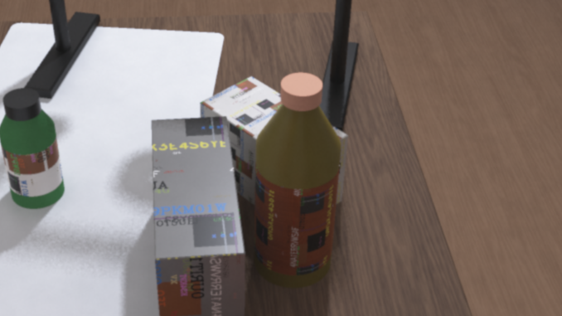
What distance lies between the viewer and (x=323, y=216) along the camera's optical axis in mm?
708

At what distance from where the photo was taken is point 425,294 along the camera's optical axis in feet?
2.449

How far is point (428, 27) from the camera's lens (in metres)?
2.615

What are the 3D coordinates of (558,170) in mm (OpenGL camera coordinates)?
(640, -29, -2129)

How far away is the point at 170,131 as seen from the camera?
0.749m

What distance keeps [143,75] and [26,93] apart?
0.225 meters

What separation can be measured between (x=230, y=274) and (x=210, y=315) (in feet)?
0.146

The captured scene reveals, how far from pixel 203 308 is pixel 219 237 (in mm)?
58

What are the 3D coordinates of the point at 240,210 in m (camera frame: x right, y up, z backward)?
(-0.036, -0.047, -0.819)

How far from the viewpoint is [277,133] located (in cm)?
67.1

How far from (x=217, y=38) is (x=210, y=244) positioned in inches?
17.44

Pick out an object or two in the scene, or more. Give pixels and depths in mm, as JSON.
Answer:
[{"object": "bottle", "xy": [30, 151], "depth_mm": 770}, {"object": "box", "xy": [197, 232], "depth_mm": 656}]

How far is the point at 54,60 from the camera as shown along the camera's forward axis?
97.6 centimetres

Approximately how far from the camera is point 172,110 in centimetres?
93.2

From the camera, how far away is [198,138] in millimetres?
742
